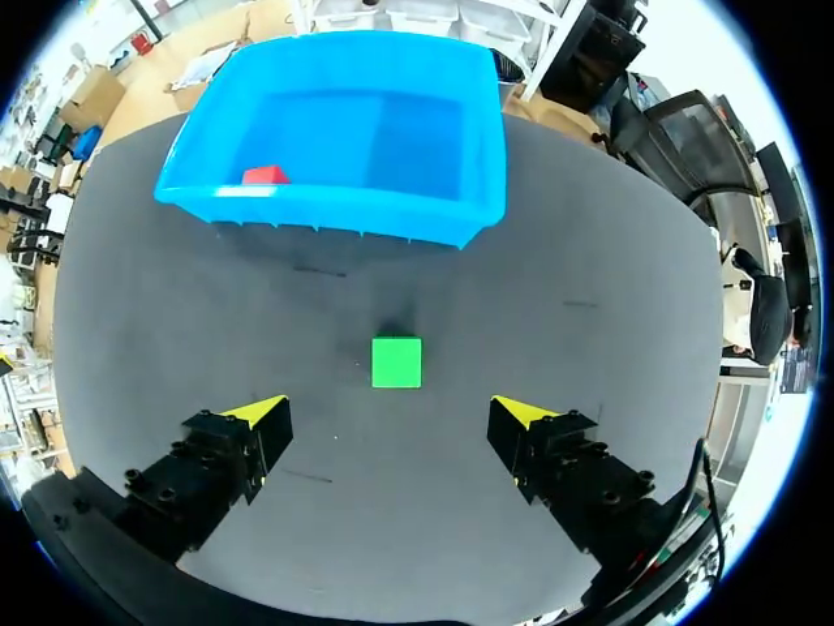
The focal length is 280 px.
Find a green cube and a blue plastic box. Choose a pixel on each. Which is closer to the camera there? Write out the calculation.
Green cube: at (395, 355), depth ≈ 15.8 cm
Blue plastic box: at (381, 124), depth ≈ 19.9 cm
Depths: 15.8 < 19.9
Closer to the camera: green cube
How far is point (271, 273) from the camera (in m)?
0.186
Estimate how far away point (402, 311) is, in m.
0.188
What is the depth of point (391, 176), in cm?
19.5
